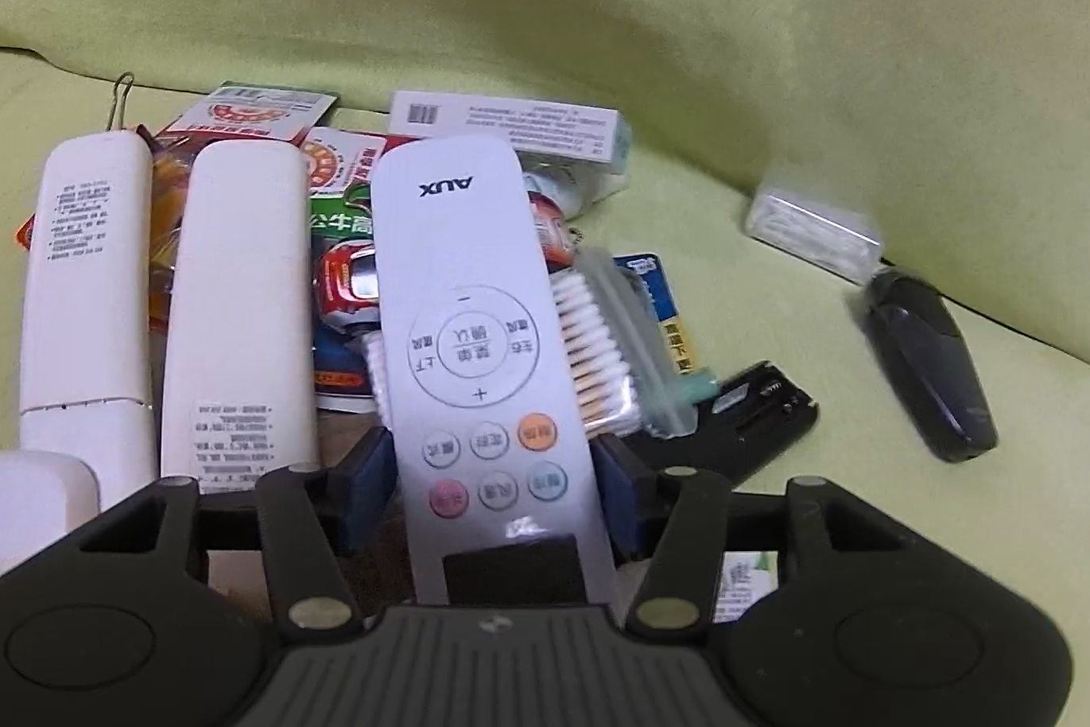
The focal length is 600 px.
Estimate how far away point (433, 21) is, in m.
0.304
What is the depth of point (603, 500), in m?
0.119
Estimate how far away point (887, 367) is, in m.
0.251
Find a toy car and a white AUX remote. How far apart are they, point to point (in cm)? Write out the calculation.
Toy car: at (347, 269), depth ≈ 18.0 cm
White AUX remote: at (489, 430), depth ≈ 12.8 cm
Offset across the image ≈ 5.8 cm
Depth offset = 18.0 − 12.8 = 5.2 cm
Straight-line distance = √(offset across the image² + depth offset²) = √(5.8² + 5.2²) = 7.8 cm
